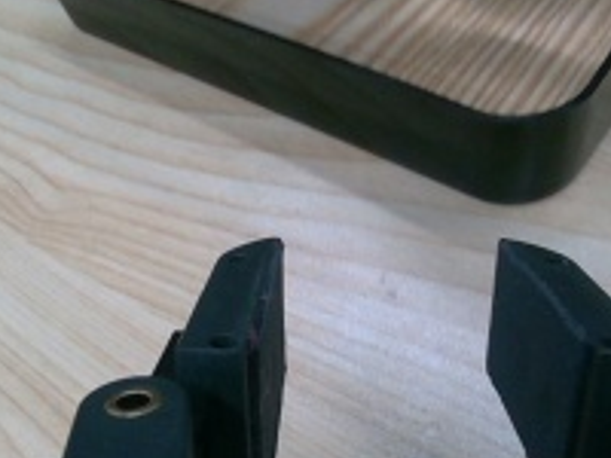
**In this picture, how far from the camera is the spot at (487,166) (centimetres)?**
15 centimetres

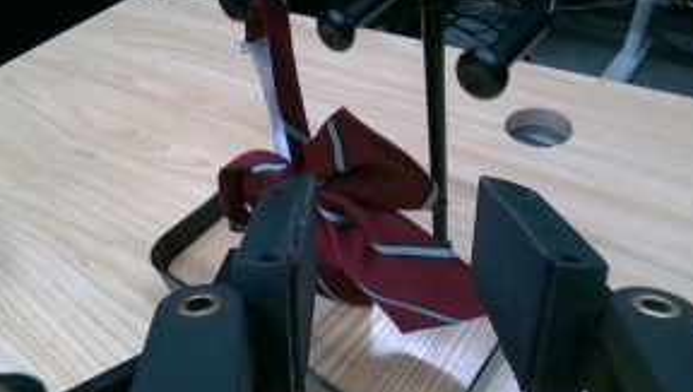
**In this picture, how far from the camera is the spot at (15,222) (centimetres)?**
39 centimetres

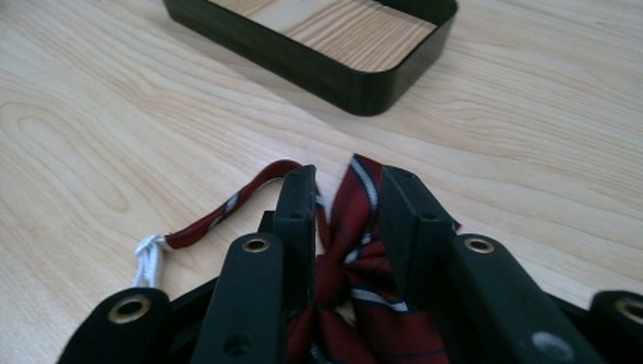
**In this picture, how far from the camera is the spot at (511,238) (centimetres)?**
14 centimetres

